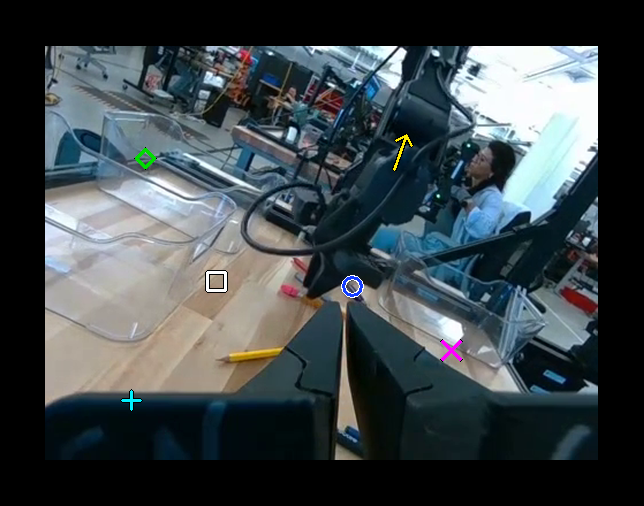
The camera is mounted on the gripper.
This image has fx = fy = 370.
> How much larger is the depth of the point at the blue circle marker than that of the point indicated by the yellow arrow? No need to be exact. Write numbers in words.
seventeen centimetres
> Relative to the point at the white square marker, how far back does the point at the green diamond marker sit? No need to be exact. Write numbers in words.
twenty-one centimetres
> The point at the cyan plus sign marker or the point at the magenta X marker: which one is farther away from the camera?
the point at the magenta X marker
